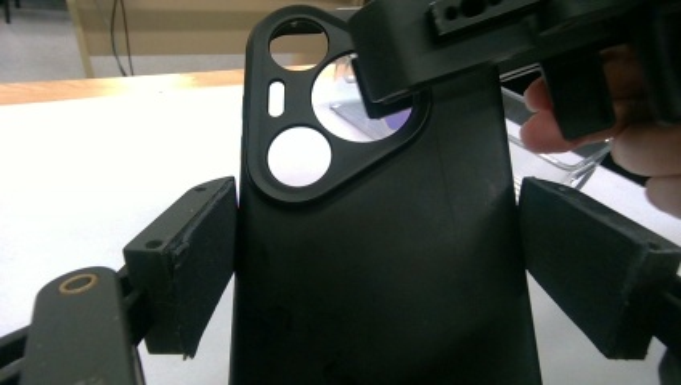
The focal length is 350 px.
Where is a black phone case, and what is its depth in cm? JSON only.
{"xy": [381, 300], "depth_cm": 7.8}
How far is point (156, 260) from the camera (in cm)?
6.1
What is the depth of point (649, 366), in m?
0.201
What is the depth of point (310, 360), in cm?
7.6
